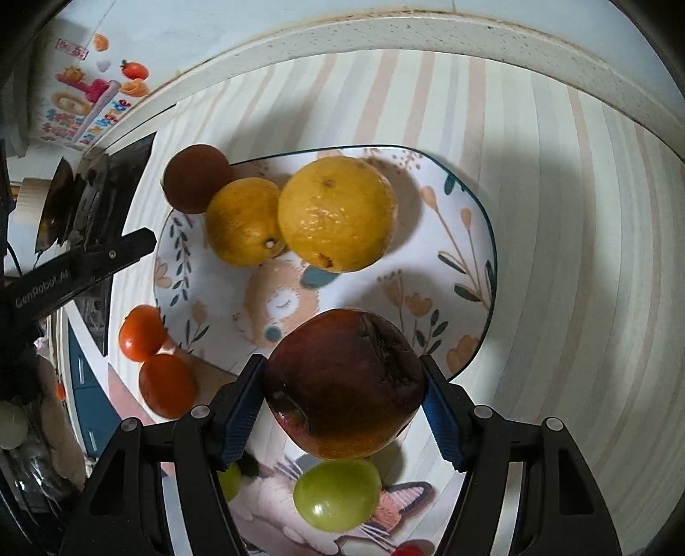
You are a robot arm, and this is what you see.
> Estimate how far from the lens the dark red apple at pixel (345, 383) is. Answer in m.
I'd estimate 0.086 m.
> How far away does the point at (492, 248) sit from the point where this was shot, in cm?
Its depth is about 11.6 cm.
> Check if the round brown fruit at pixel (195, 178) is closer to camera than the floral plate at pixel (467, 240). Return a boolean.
false
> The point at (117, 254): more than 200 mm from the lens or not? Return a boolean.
false
